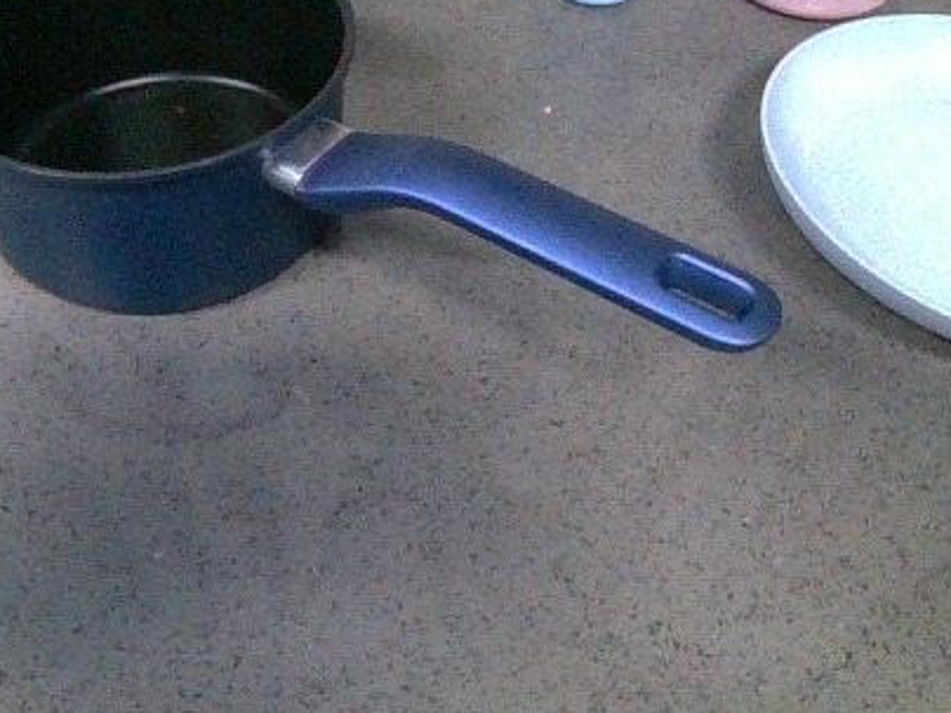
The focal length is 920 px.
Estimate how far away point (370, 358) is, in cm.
36.8
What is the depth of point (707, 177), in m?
0.45
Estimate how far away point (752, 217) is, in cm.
43.0
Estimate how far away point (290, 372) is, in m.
0.37
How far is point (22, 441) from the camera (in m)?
0.35
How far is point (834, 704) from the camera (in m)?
0.29
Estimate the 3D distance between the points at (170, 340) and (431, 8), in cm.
27.1
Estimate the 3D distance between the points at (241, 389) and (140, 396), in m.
0.04
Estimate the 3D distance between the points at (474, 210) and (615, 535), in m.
0.13
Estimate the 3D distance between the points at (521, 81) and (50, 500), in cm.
31.4
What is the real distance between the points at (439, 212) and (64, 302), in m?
0.17
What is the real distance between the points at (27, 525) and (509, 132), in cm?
28.9
